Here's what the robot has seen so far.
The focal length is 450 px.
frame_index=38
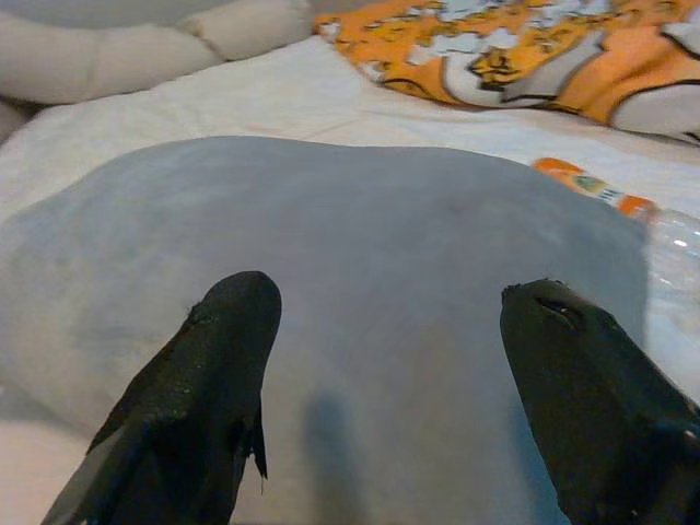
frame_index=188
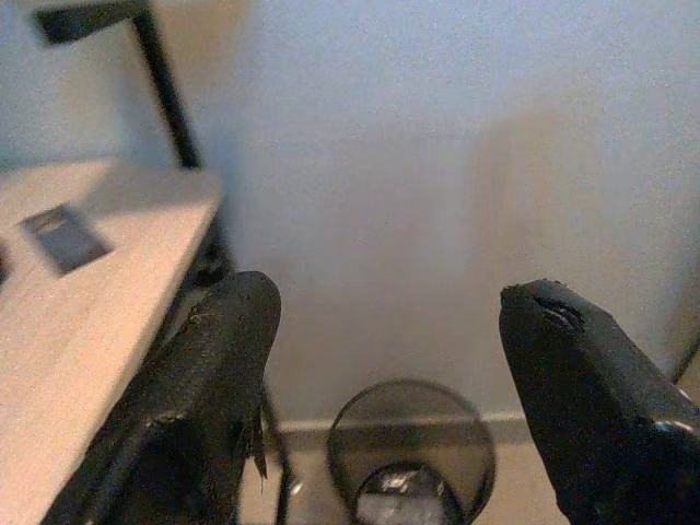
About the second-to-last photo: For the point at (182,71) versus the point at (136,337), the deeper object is the point at (182,71).
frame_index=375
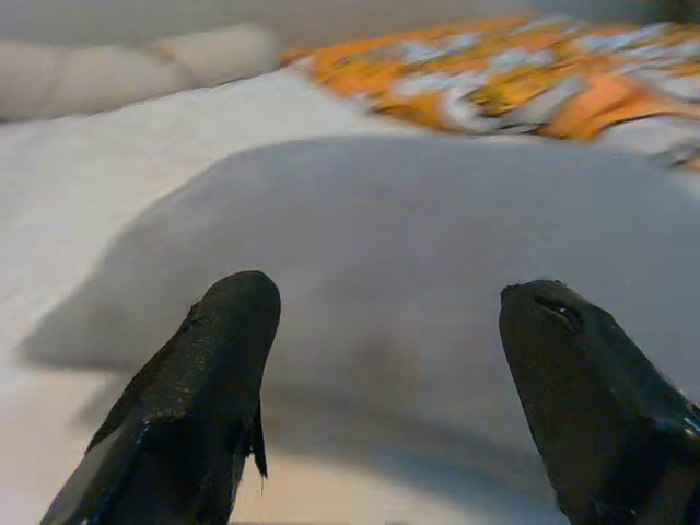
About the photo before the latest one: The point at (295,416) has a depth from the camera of 893mm.
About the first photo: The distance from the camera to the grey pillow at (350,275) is 178mm.
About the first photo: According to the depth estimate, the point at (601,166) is 461mm from the camera.
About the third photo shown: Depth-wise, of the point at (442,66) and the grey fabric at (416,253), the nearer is the grey fabric at (416,253).
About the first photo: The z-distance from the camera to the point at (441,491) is 136mm.
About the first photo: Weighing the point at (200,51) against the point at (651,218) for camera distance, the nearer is the point at (651,218).
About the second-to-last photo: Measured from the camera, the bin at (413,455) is 891mm away.
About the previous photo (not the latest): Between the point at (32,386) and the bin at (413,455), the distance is 759mm.
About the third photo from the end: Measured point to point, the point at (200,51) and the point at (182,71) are 63mm apart.
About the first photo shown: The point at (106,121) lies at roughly 852mm from the camera.
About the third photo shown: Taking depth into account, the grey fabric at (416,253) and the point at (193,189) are 167mm apart.
